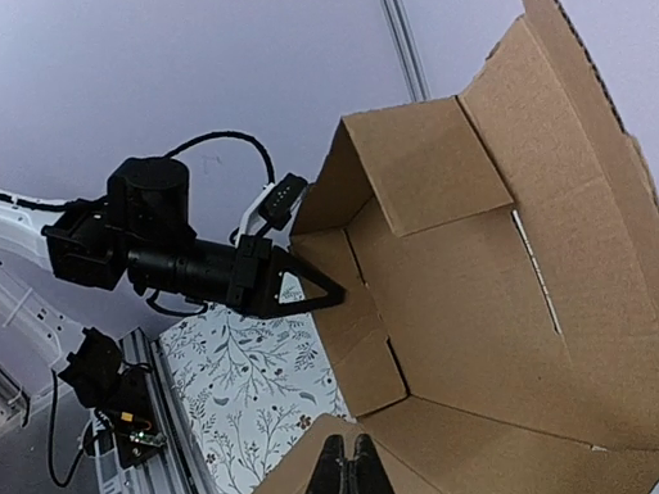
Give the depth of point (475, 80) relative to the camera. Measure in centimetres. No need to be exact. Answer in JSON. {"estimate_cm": 17}
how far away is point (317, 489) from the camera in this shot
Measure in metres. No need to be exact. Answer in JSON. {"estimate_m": 0.07}
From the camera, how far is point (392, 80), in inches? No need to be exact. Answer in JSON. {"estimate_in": 34}
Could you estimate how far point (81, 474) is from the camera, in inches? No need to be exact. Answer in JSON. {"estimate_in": 20}
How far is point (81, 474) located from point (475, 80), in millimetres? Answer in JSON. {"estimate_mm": 685}
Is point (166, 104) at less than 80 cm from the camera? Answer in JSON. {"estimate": true}
